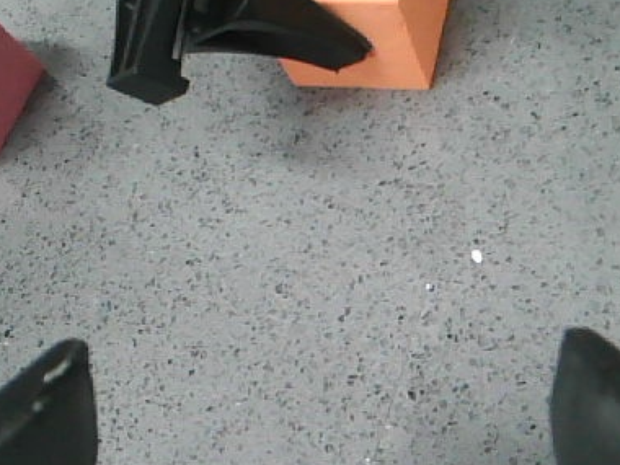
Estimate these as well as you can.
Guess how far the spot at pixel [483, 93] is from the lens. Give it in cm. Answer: 32.3 cm
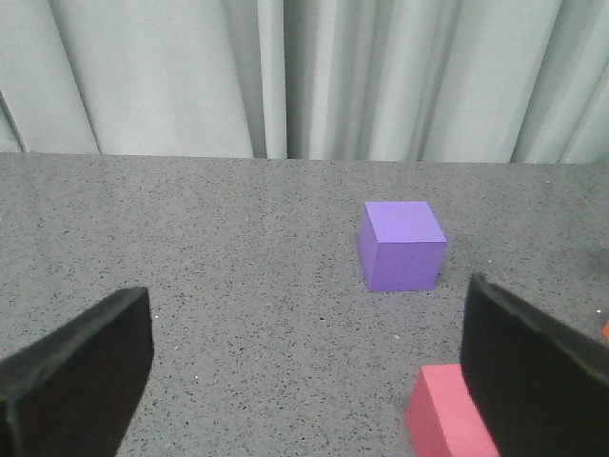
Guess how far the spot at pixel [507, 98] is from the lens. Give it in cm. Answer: 58.7 cm
